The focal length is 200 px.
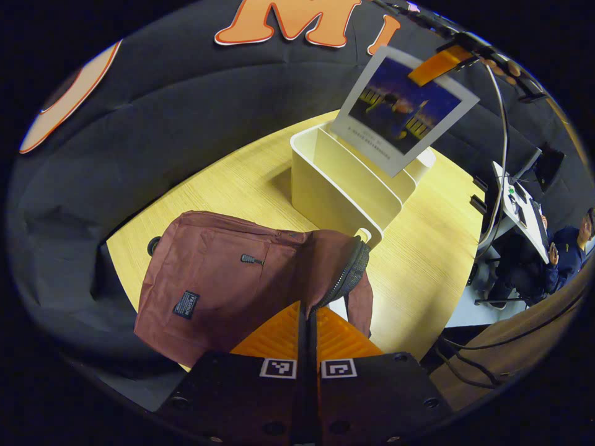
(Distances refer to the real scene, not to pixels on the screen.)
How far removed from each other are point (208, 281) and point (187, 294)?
46mm

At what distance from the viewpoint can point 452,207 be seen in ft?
1.746

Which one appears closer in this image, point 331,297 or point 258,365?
point 258,365

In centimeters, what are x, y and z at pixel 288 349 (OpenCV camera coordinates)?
(-0.5, 7.1, 8.0)

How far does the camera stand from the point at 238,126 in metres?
0.459

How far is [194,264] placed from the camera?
300 millimetres

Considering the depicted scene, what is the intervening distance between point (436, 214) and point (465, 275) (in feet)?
0.764

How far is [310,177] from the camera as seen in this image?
0.339 meters

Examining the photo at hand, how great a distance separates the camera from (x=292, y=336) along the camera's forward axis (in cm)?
9.2

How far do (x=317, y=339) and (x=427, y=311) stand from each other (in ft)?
1.416

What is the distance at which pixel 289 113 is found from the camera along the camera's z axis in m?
0.565

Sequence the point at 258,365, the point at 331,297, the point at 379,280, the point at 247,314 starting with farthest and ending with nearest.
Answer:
1. the point at 379,280
2. the point at 247,314
3. the point at 331,297
4. the point at 258,365

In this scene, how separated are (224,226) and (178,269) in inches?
4.79

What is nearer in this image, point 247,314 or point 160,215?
point 247,314

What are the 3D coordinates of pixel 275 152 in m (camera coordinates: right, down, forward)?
(-0.068, -0.247, 0.575)

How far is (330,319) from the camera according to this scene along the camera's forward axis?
113mm

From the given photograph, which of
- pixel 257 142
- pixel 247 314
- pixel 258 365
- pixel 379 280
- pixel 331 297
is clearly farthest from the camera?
pixel 257 142

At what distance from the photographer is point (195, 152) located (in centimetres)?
41.9

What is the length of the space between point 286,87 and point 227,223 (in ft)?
1.508

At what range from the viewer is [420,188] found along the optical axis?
21.88 inches

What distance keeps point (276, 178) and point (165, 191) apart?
1.023 ft

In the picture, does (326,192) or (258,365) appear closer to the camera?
(258,365)

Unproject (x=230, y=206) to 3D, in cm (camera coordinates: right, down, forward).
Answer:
(-16.3, -4.6, 46.2)
